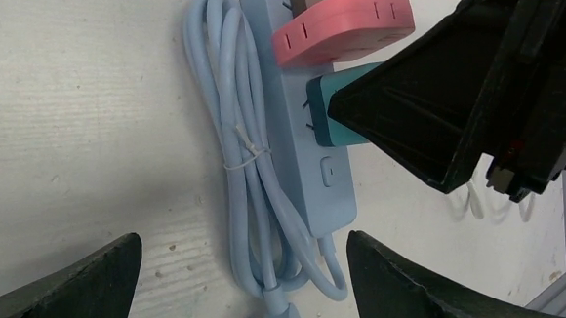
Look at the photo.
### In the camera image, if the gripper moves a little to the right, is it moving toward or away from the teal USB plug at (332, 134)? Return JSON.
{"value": "toward"}

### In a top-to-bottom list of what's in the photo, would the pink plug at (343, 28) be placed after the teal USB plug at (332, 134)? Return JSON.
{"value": "no"}

